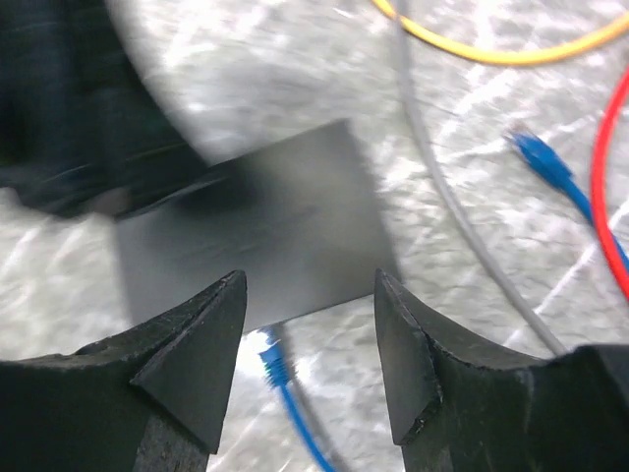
Prompt: How far into the scene is the point at 234,246, counting from the camera?
Response: 24 cm

Prompt: Give an estimate of the distance between the point at 234,246 and the point at 489,51.
Response: 20 cm

Prompt: Can you tell how far the point at 489,331 is from the camera?
Response: 22 cm

